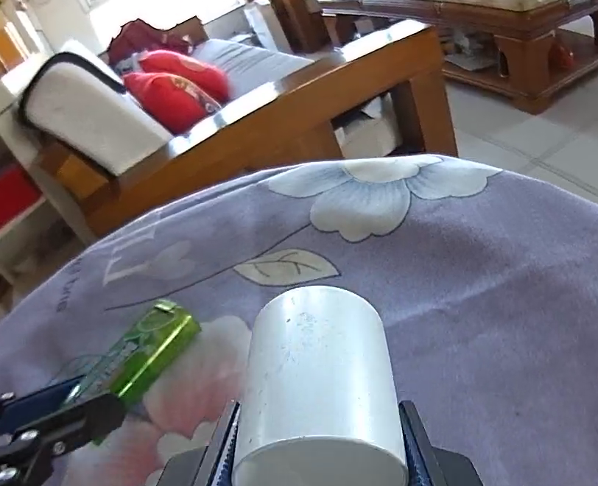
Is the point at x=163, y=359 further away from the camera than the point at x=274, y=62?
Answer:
No
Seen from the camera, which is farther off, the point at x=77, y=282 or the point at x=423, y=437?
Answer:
point at x=77, y=282
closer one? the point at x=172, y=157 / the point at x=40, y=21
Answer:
point at x=172, y=157
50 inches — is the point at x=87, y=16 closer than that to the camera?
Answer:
No
